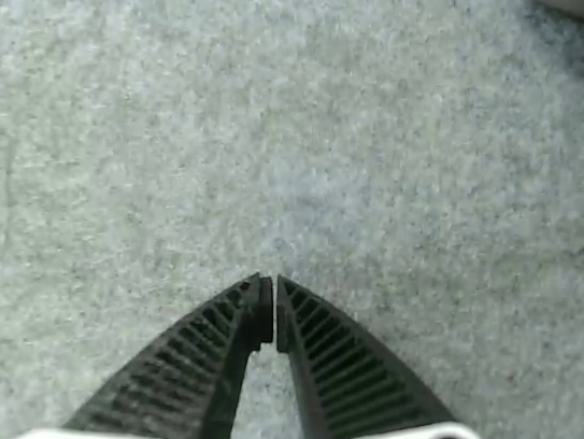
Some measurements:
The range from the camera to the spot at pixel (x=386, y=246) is 136 mm.
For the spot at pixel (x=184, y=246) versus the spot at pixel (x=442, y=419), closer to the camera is the spot at pixel (x=442, y=419).
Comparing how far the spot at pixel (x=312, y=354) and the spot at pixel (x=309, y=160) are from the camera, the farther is the spot at pixel (x=309, y=160).
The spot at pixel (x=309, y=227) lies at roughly 138 mm from the camera.
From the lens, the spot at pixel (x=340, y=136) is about 139 mm away.
